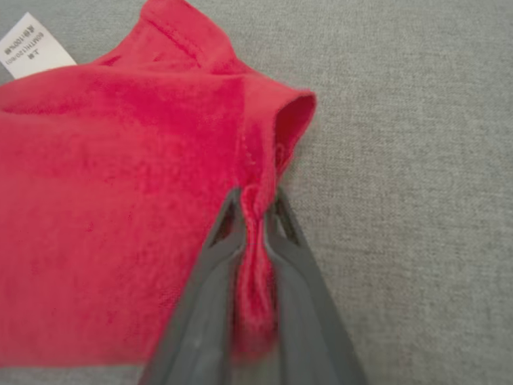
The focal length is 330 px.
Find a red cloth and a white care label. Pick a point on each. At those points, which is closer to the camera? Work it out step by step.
Red cloth: at (30, 191), depth ≈ 10.3 cm
White care label: at (30, 52), depth ≈ 15.4 cm
Depths: 10.3 < 15.4
Answer: red cloth
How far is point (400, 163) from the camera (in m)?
0.111
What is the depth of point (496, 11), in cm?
16.6
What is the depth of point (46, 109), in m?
0.126
